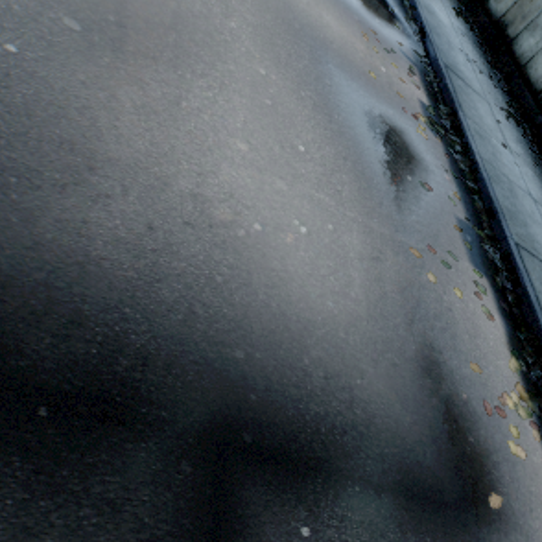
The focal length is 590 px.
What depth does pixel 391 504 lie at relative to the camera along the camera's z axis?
11.5ft

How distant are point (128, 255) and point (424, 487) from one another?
2362 mm

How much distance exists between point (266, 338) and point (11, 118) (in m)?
1.88

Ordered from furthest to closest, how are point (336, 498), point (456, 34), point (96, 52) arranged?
point (456, 34) > point (96, 52) > point (336, 498)

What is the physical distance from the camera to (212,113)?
4.98 m

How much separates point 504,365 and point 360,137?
117 inches

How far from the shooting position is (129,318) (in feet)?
10.7

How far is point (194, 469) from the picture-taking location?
2.92 metres

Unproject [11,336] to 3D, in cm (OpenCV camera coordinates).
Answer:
(-110, 29, 284)

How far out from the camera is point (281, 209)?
15.5 feet

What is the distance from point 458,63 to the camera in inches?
448

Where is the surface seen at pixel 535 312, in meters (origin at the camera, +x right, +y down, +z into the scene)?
(3.01, 0.47, 6.28)

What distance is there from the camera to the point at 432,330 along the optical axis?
502 cm

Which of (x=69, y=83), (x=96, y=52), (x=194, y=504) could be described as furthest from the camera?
(x=96, y=52)

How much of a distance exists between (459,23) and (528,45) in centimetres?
196

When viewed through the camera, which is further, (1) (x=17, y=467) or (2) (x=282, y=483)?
(2) (x=282, y=483)

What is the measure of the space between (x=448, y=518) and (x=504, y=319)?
2.96 meters

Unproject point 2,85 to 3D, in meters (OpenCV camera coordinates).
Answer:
(-1.48, -1.05, 3.77)

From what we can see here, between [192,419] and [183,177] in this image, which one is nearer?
[192,419]

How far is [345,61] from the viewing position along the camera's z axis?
7.77 meters

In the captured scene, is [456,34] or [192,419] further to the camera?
[456,34]

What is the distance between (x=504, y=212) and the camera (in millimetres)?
7624

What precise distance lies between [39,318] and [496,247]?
19.2 feet
